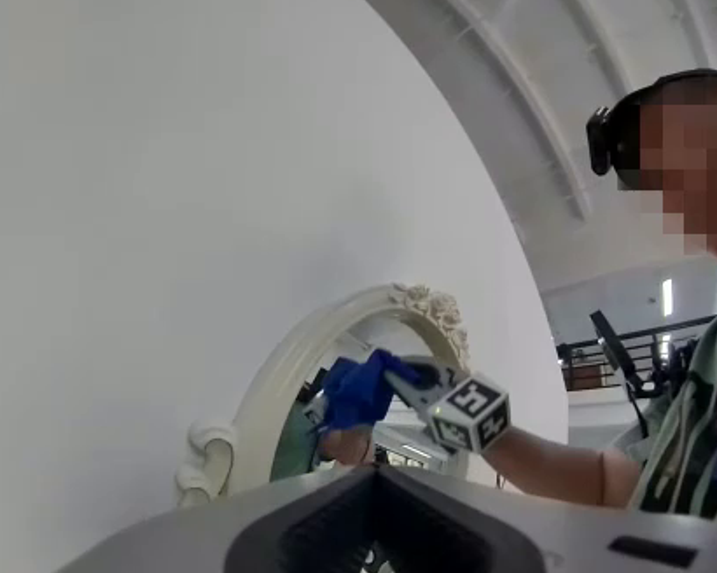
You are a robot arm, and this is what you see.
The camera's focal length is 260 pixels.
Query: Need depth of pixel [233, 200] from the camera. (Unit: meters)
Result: 0.406
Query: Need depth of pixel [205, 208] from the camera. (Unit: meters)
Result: 0.372
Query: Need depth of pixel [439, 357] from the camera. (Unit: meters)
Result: 0.604
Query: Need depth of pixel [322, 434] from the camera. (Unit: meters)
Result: 0.362
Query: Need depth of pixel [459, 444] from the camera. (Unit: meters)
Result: 0.276
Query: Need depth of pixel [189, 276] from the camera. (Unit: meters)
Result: 0.327
